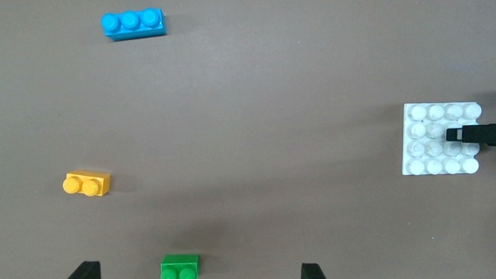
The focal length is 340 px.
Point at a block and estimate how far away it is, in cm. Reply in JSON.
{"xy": [130, 24], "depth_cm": 53.3}
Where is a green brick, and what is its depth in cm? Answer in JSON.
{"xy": [178, 267], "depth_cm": 58.1}
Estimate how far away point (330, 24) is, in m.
0.576
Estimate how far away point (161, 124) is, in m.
0.593
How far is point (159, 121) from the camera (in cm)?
59.3
